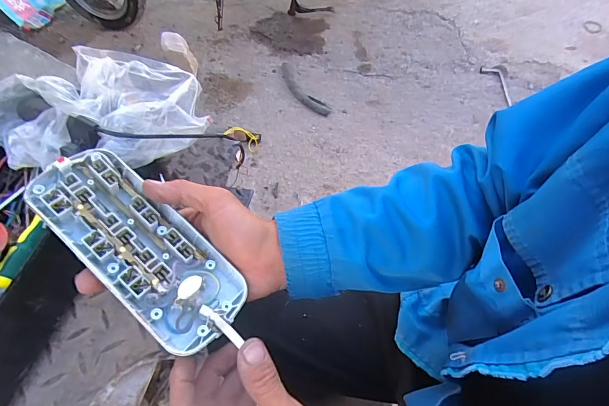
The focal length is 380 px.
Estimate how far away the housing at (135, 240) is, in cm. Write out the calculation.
Edge pixels: (53, 162), (238, 347)
Real size: about 21.5 cm
Apparent size = sqrt((238 - 53)^2 + (347 - 162)^2) = 262 px
Distance from the camera = focal length * real size / apparent size = 380 * 21.5 / 262 = 31.2 cm
